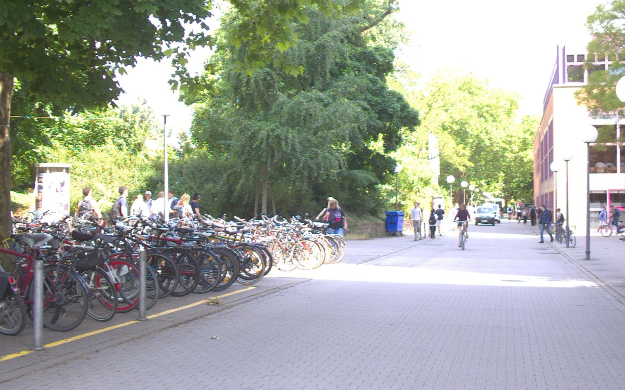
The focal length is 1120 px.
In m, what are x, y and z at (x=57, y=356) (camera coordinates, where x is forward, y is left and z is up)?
(10.12, 2.29, -1.49)

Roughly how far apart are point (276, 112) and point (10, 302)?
107 ft

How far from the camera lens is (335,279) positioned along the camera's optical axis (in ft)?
70.7

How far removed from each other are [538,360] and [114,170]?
33.5 meters

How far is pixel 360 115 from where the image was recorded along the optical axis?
45760mm

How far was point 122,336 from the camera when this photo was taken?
11694 millimetres

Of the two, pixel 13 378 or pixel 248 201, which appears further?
pixel 248 201

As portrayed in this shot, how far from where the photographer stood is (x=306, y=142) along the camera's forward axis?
4188 centimetres

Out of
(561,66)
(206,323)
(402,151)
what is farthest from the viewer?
(561,66)

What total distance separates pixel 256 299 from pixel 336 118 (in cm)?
2864

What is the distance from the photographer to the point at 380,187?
58.4m

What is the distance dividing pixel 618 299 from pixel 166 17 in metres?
10.3

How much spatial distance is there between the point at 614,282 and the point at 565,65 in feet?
163

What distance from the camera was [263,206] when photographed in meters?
45.3

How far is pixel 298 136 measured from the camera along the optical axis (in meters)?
41.6

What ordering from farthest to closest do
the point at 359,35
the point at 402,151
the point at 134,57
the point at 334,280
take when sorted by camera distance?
the point at 402,151
the point at 359,35
the point at 334,280
the point at 134,57

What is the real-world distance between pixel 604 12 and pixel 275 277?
122ft

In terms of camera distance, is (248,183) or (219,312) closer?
(219,312)

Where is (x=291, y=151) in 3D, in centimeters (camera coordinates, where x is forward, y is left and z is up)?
(4344, 75, 154)

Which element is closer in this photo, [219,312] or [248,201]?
[219,312]

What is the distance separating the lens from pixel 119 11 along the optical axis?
1092 centimetres

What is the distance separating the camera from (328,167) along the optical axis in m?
45.8

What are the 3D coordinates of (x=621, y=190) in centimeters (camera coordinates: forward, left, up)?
(6857, -1913, 1)
